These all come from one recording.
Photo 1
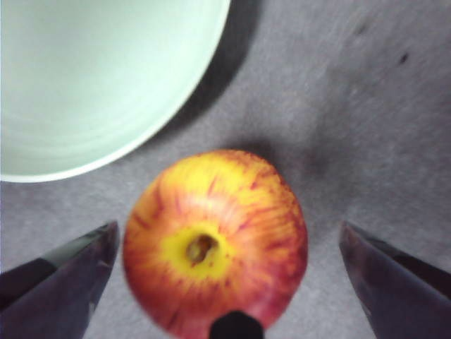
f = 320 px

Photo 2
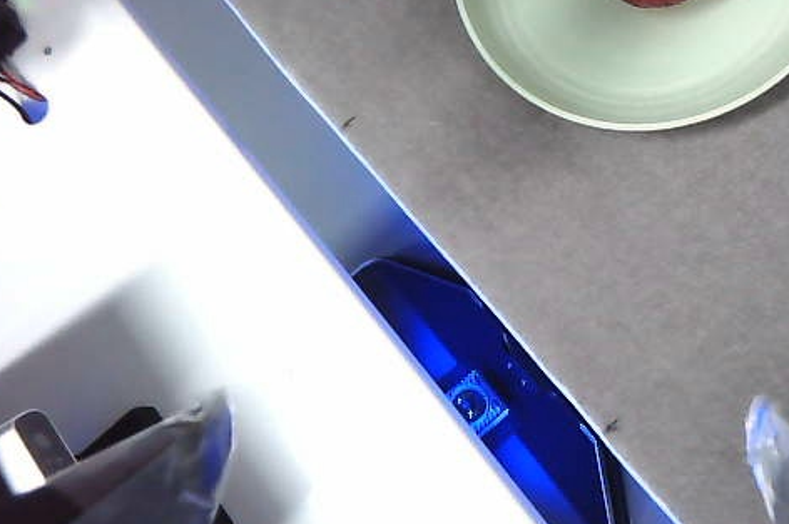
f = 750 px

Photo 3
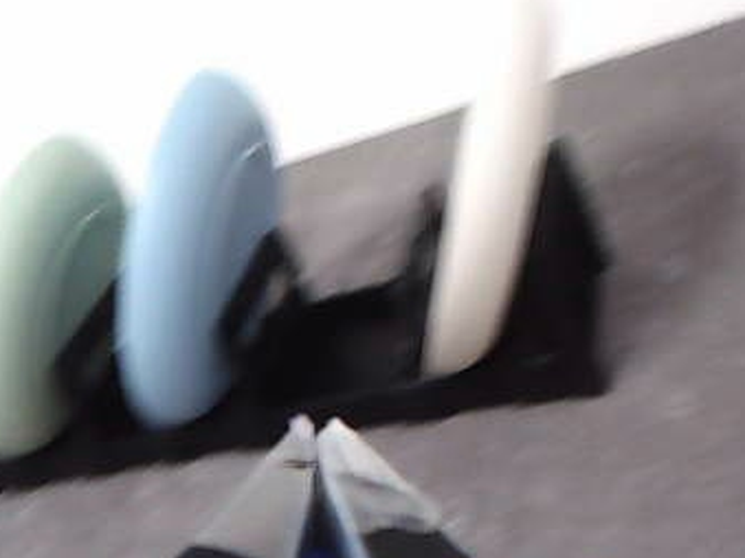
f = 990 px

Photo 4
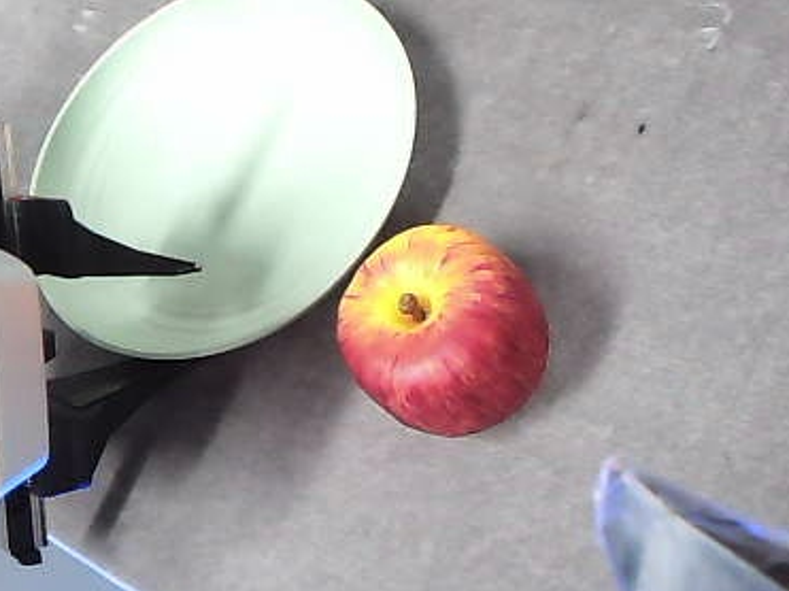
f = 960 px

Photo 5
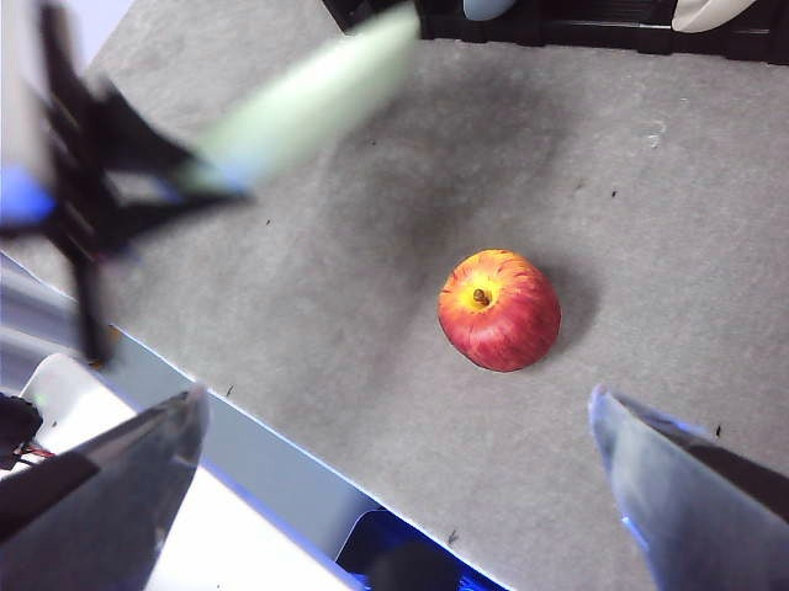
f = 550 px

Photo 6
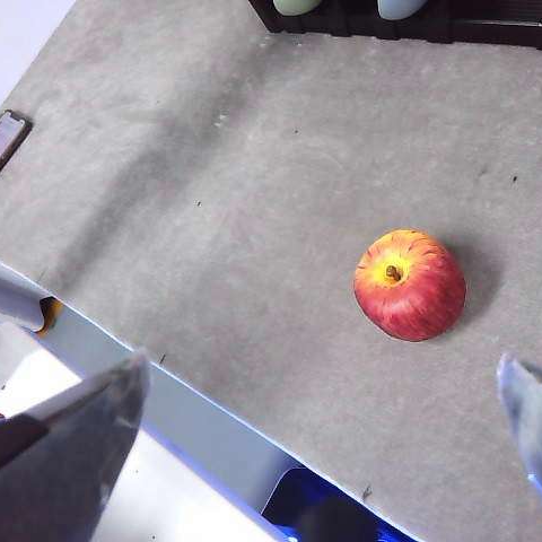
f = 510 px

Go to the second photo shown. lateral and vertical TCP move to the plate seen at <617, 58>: right 6.5 cm, then up 3.4 cm
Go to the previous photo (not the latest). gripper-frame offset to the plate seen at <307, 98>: left 4.7 cm, then up 6.3 cm, then forward 17.4 cm
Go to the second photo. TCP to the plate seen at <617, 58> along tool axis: 29.8 cm
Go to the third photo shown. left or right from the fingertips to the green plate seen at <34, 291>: left
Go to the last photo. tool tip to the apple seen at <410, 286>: 19.1 cm
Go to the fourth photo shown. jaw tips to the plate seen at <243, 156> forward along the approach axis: 34.5 cm
